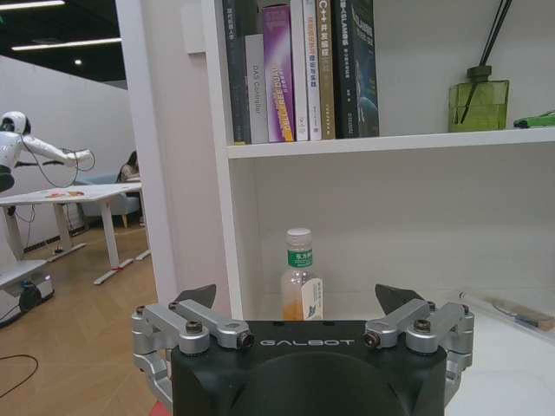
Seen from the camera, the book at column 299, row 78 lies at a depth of 49.4 centimeters.
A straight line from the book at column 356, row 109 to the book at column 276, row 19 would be 17.2 centimeters long.
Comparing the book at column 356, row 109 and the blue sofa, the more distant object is the blue sofa.
